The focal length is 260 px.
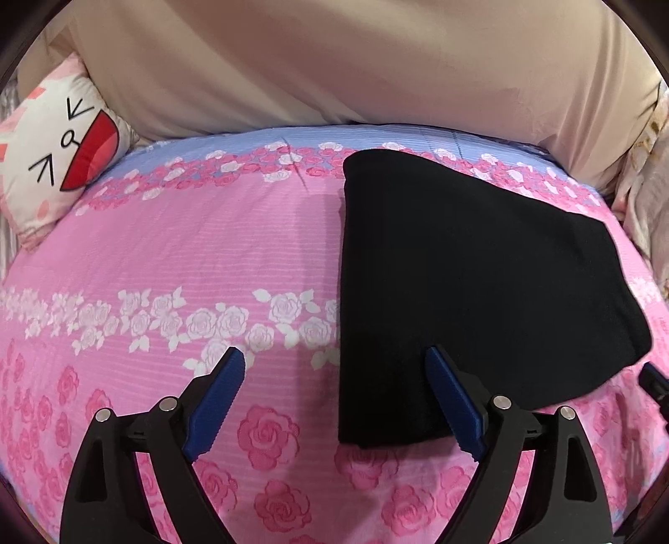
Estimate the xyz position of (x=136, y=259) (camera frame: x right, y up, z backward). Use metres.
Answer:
(-0.201, 0.020, -0.204)

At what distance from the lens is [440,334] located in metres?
0.115

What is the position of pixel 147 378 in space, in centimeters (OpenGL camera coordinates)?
(-12.9, -6.7, -13.3)

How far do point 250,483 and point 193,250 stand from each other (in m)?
0.195

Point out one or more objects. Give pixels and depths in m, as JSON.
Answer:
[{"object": "pink bed", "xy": [175, 251], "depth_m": 0.211}]

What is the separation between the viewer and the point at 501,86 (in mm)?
265

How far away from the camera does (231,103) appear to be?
349mm

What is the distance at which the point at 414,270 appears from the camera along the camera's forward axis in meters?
0.134

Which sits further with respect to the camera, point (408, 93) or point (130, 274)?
point (408, 93)

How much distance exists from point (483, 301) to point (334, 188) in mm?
211

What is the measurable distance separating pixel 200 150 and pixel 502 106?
541mm

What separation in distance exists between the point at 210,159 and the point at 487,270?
40.5 cm

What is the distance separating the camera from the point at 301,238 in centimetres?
22.4

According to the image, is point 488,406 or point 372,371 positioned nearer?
point 488,406

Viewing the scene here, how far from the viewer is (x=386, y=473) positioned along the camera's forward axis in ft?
0.353

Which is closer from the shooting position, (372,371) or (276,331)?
(372,371)

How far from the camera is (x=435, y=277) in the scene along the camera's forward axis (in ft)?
0.432

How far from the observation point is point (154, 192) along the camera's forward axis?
0.290 m
